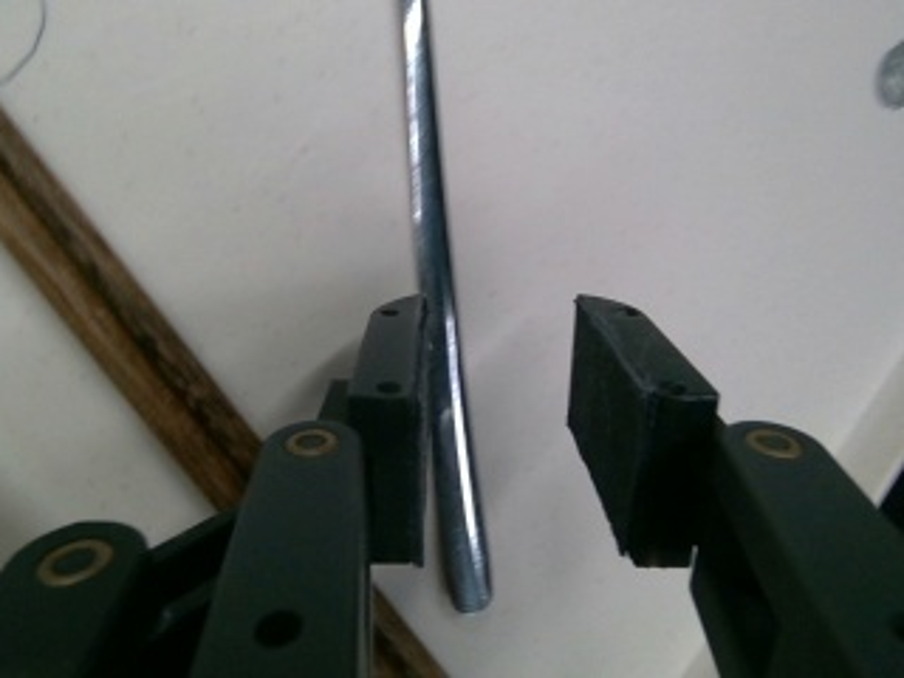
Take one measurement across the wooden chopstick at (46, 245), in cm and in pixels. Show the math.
True size ~ 1.1 cm
Endpoints: (23, 264), (85, 215)
Apparent size = sqrt((85 - 23)**2 + (264 - 215)**2) = 79 px
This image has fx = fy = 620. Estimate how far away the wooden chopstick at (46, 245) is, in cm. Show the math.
Depth = focal length * true size / apparent size = 620 * 1.1 / 79 = 8.6 cm
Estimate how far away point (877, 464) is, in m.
0.183
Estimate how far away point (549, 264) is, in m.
0.137
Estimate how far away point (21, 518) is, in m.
0.090
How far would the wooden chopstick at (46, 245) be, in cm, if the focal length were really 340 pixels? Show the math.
Depth = focal length * true size / apparent size = 340 * 1.1 / 79 = 4.7 cm
